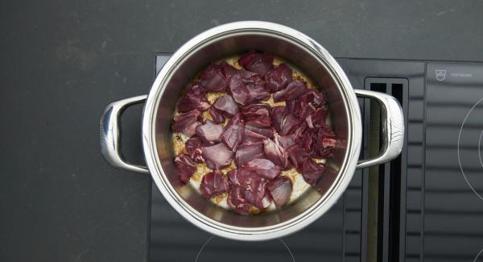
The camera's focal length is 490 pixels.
> The raw meat piece at (263, 168) length? A rough figure will do. Spell it out.
five centimetres
> What does the pot interior measure across? A rough figure will do. Spell it out.
twenty-four centimetres
> Would you mind estimating how wide the stainless steel pot is? A rough figure will do. Spell it out.
thirty-six centimetres
> Teleop here, how wide is the pot rim so I can set the jaws? A rough figure will do. Spell it out.
twenty-six centimetres
> Say how far the pot interior at (230, 49) is from the dark red meat chunk at (250, 186). A rough figure will do. Spell it out.
eighteen centimetres
